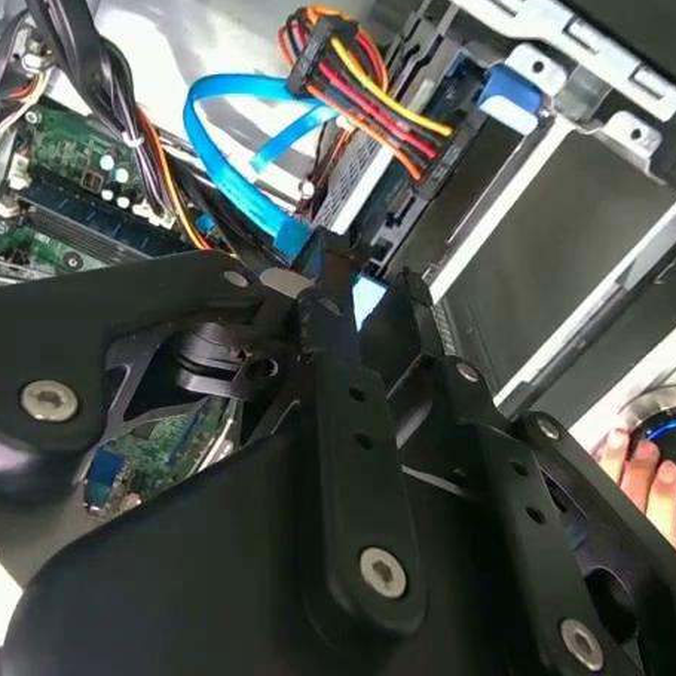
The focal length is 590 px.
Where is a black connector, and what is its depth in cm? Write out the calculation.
Pixel: (330, 26)
Endpoints: (288, 89), (343, 19)
Size in the image = sqrt((343 - 288)^2 + (89 - 19)^2) = 89 px
Actual size: about 2.4 cm
Distance = focal length * actual size / size in the image = 590 * 2.4 / 89 = 15.9 cm
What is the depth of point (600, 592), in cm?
9.9
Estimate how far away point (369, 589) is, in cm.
6.0
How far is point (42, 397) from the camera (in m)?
0.067
